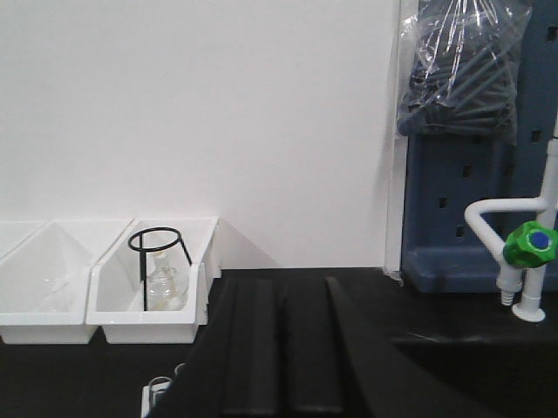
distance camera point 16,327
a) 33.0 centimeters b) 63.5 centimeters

b

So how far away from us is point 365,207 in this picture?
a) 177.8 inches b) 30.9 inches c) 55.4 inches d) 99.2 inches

b

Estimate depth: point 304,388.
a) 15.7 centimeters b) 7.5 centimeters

b

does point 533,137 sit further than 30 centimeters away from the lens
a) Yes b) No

a

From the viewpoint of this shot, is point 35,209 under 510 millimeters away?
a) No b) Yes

a

